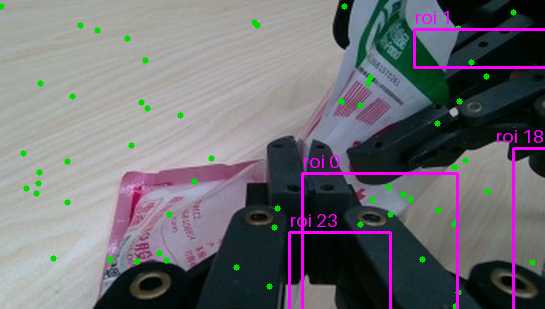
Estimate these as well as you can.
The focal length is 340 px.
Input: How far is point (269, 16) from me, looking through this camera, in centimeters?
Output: 45 centimetres.
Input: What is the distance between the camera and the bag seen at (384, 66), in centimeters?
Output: 12 centimetres.
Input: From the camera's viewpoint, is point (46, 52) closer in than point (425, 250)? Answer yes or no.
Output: No.
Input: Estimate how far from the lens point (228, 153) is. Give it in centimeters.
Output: 27 centimetres.
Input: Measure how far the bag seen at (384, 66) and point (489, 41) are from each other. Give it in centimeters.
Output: 6 centimetres.
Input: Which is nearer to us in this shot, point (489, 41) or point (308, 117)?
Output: Point (489, 41).
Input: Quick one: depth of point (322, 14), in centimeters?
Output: 49 centimetres.
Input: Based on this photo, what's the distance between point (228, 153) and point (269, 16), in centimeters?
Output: 26 centimetres.
